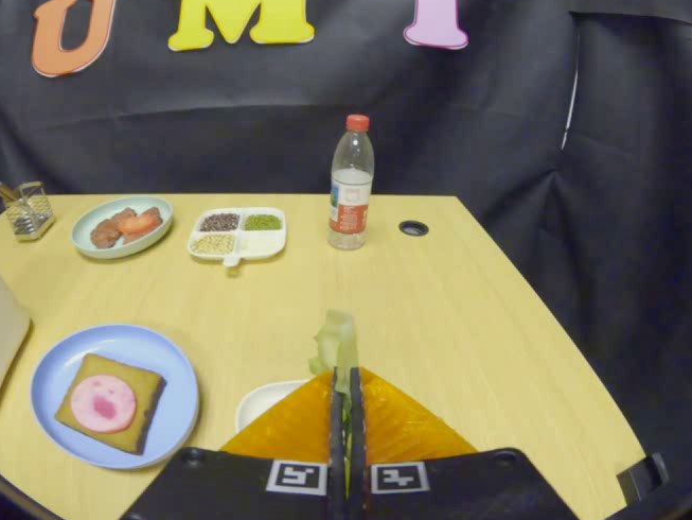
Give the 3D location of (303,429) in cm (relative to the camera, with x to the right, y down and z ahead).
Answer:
(-1.4, 6.3, 9.7)

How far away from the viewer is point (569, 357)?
354mm

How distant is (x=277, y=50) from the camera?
0.64m

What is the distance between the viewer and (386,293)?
473mm

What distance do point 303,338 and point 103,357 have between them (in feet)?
0.81

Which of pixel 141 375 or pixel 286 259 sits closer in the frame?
pixel 141 375

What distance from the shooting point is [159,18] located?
518 mm

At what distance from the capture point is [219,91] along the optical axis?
675mm

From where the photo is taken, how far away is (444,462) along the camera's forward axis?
0.07 meters

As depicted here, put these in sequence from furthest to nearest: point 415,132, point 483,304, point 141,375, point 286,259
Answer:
point 415,132 → point 286,259 → point 483,304 → point 141,375

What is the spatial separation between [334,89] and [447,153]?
359 mm

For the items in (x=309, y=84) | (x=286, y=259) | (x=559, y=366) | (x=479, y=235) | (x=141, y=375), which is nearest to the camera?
(x=141, y=375)

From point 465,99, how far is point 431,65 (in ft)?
0.45

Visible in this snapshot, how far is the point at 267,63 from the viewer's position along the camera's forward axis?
653mm

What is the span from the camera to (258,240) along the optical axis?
0.54 metres

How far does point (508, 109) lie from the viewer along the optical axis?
0.75 m

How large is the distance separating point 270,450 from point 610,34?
3.355 ft

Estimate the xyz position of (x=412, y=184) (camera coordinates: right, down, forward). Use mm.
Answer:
(181, -234, 895)

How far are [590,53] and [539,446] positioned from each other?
3.185 ft

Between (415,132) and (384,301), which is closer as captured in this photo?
(384,301)

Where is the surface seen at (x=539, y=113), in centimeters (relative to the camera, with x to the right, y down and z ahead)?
(52.1, -43.7, 72.3)

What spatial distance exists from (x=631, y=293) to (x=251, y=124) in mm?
1041
